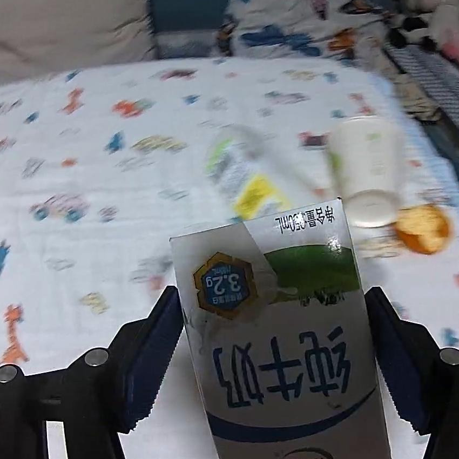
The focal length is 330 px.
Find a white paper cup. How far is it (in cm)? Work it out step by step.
Location: (366, 148)
Edges: (365, 116), (365, 227)
Apparent size = 227 - 116 = 111 px
Physical size ≈ 9.9 cm
Distance = focal length · physical size / apparent size = 330 · 9.9 / 111 = 29.4 cm
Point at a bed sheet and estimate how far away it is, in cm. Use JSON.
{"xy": [60, 189], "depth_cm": 25.5}
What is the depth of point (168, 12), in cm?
93.3
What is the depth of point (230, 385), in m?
0.095
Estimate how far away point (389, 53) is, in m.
1.136
